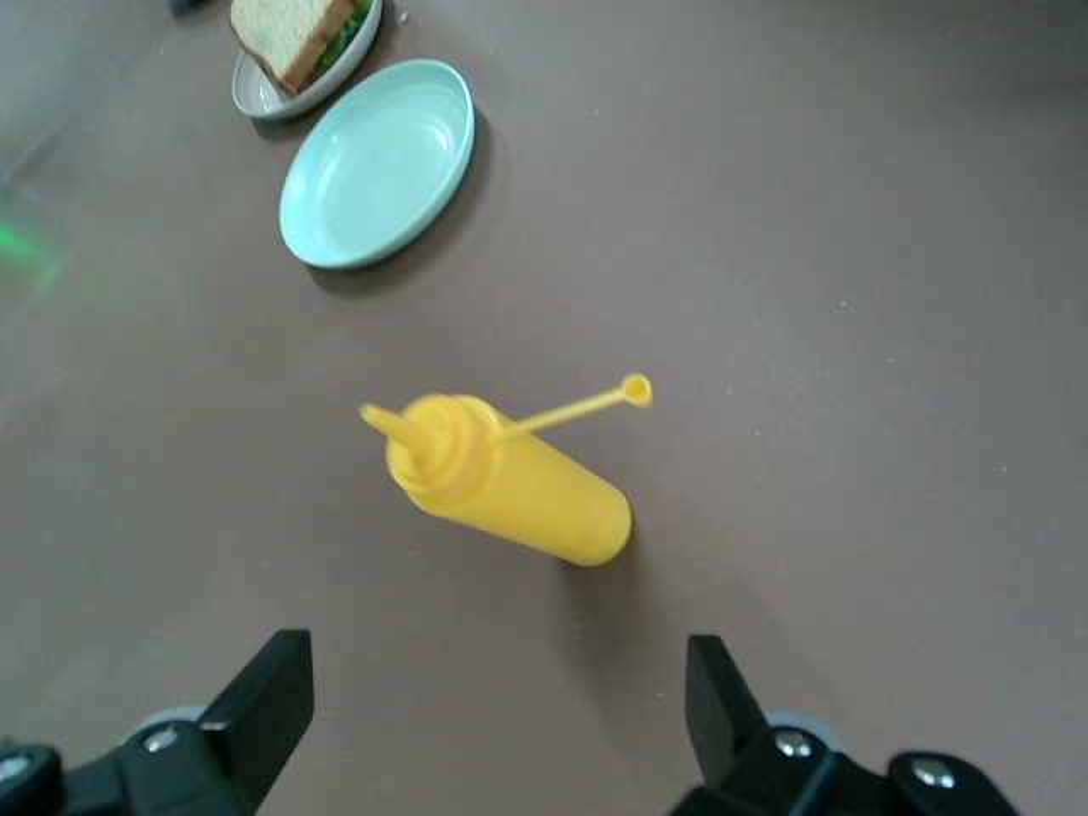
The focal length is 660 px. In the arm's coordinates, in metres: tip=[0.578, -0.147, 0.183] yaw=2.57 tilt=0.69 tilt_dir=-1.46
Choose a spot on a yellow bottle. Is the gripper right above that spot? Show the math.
Yellow bottle: pixel (510, 487)
Spot straight below the gripper: (699, 664)
Offset right in the picture ≈ -0.034 m
Offset up in the picture ≈ 0.062 m
Picture right, in the arm's axes = (cos(yaw), sin(yaw)) = (cos(2.57), sin(2.57)) = (-0.841, 0.541)
Picture up, in the arm's axes = (-sin(yaw), cos(yaw)) = (-0.541, -0.841)
Move = offset right * picture right + offset up * picture up = -0.034 * (-0.841, 0.541) + 0.062 * (-0.541, -0.841) = (-0.005, -0.071) m
New position = tip + move = (0.578, -0.147) + (-0.005, -0.071) = (0.573, -0.218) m
Length of the move = sqrt((-0.005)^2 + (-0.071)^2) = 0.071 m
Lined up (within 0.02 m)? 0.071 >= 0.02, so no
